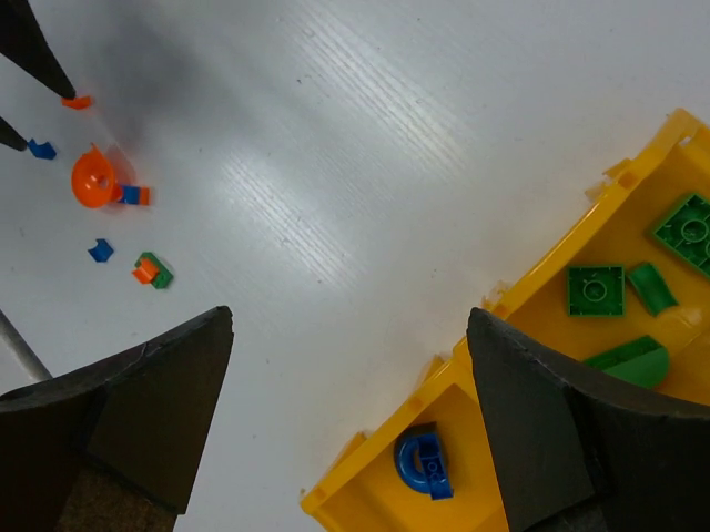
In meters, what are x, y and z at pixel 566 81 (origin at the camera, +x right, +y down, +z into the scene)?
(0.131, -0.118, 0.280)

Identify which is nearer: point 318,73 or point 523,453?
point 523,453

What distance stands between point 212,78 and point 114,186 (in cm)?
12.5

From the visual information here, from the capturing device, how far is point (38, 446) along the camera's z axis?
62mm

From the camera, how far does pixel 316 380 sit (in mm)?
348

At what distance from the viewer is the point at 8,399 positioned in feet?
0.242

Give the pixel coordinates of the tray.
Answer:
(361, 471)

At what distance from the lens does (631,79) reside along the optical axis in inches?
10.60

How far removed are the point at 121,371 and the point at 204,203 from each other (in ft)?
0.978

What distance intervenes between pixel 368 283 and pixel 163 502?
0.239 metres

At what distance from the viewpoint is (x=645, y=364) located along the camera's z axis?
0.814 ft

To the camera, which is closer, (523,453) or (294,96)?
(523,453)

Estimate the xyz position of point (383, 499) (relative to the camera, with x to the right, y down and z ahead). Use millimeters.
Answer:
(15, 183, 336)

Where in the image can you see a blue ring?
(423, 463)

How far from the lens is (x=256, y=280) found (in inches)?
14.04

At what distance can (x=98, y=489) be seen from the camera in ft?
0.250

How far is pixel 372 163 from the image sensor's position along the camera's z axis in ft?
1.054

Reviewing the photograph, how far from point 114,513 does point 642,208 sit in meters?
0.298

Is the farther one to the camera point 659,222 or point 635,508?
point 659,222
